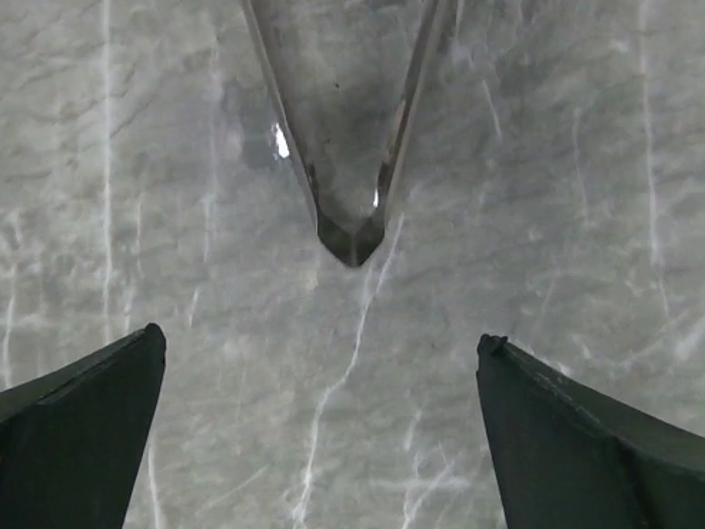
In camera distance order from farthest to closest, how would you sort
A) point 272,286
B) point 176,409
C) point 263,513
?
point 263,513 > point 176,409 > point 272,286

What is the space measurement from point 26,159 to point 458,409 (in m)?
0.202

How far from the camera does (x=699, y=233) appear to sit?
0.669 ft

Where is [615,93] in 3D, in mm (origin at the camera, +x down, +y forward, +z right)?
(-54, 180, 84)

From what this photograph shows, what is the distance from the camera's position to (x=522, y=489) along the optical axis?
0.111 meters

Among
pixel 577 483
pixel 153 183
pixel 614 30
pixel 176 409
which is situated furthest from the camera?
pixel 176 409

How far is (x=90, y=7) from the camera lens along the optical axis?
0.560 ft

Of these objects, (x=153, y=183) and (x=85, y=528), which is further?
(x=153, y=183)

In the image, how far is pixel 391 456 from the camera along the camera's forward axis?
27.0cm

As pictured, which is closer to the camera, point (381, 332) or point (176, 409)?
point (381, 332)

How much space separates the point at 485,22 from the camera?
0.170 meters

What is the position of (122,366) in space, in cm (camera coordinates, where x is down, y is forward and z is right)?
(2.2, 12.0, -5.0)

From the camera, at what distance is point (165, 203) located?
0.204m

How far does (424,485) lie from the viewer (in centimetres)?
28.1

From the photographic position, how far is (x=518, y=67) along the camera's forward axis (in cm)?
17.7

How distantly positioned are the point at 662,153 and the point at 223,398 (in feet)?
0.660

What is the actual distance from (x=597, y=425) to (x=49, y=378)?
98mm

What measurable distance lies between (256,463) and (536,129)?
202 mm

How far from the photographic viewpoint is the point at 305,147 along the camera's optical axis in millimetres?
192

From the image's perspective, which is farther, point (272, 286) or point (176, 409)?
point (176, 409)

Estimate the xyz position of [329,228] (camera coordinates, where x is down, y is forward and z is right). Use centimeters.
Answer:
(-1.3, 20.7, -0.8)

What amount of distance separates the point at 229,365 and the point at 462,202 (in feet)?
0.400

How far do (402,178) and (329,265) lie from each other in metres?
0.045
